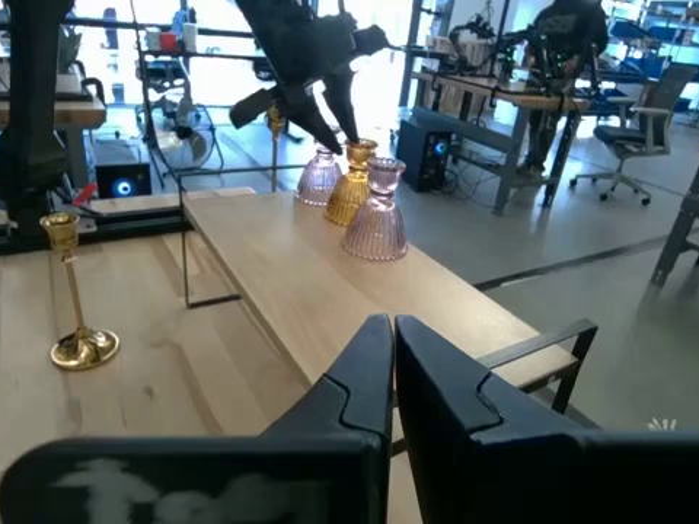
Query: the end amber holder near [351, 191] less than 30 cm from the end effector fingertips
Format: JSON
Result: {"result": false}
